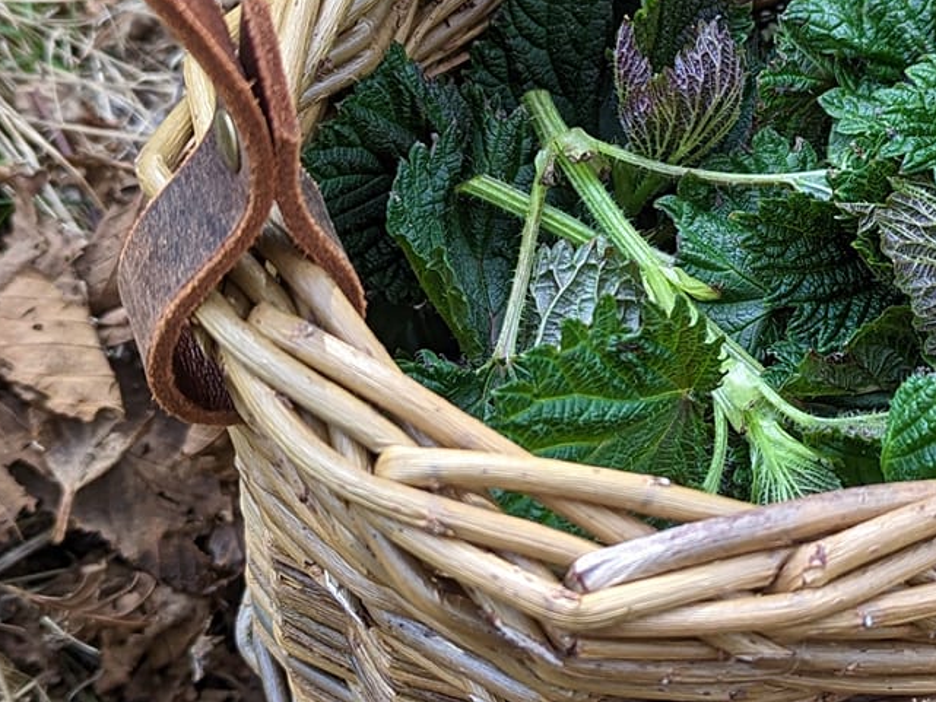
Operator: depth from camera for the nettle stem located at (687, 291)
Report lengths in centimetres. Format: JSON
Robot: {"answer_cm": 61.3}
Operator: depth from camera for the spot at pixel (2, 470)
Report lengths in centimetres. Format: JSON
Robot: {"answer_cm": 70.2}
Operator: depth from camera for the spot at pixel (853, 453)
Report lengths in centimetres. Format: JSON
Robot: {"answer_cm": 58.7}
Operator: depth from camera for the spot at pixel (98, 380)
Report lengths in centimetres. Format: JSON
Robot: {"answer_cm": 69.7}
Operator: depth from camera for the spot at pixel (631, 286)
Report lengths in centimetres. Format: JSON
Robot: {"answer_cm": 61.9}
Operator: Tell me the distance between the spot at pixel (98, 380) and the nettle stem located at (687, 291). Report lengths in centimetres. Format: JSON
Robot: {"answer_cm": 17.1}
